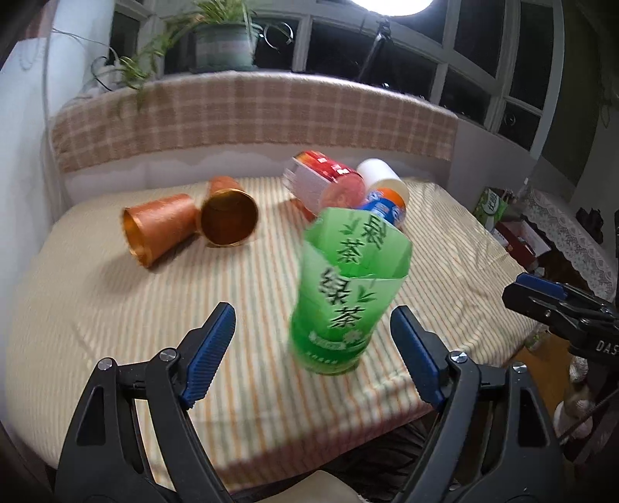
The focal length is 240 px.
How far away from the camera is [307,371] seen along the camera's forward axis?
0.177 m

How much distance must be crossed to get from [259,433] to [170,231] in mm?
214

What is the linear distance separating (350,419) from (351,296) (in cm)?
11.3

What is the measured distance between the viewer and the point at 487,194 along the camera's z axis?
0.674 m

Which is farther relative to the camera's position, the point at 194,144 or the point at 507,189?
the point at 507,189

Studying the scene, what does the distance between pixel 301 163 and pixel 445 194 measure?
0.369m

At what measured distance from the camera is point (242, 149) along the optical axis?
40.6 centimetres

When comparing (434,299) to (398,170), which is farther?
(398,170)

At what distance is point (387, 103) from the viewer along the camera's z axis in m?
0.409

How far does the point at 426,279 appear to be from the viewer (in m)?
0.277

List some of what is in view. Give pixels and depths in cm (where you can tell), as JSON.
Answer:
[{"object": "plaid-covered ledge", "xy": [252, 112], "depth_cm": 36.1}, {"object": "potted plant", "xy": [224, 43]}, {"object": "red cup", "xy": [325, 182], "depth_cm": 28.4}, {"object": "green cut-bottle cup", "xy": [341, 294], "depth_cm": 11.4}]

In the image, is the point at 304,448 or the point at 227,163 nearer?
the point at 304,448

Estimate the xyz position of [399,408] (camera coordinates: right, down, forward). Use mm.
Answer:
(74, 136, 154)

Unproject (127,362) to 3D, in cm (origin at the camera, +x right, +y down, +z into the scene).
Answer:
(-16.2, 10.4, 14.5)

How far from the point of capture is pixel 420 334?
0.086 metres

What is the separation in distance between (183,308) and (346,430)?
0.182 metres

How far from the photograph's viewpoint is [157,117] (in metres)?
0.306

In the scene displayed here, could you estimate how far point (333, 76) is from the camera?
99.1cm
